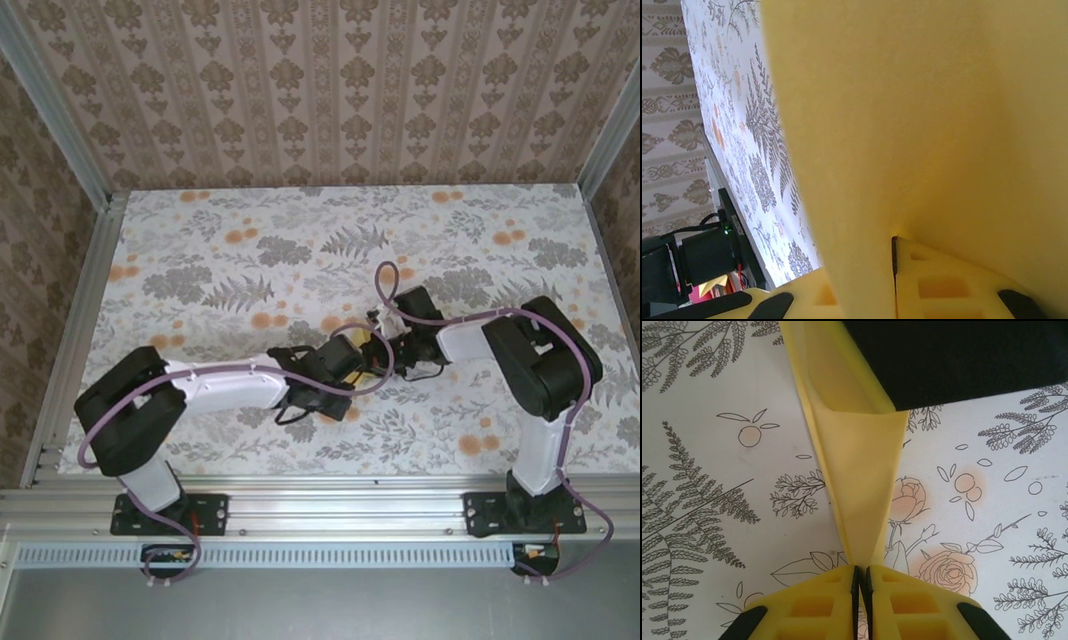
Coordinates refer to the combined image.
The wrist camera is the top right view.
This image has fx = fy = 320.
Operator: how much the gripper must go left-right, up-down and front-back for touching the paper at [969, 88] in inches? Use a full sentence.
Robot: The three-part move needed to put the fingertips on the paper at [969, 88] is 0.6 inches to the right, 2.1 inches up and 0.3 inches back.
